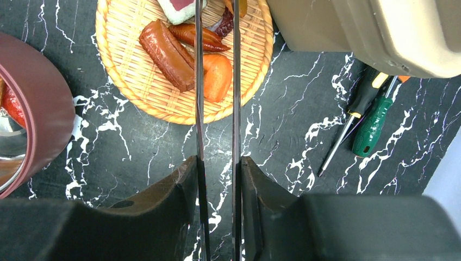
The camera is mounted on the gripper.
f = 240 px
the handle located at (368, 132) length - 8.5 centimetres
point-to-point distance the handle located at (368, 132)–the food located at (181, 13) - 27.3 centimetres
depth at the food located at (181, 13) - 22.2 centimetres
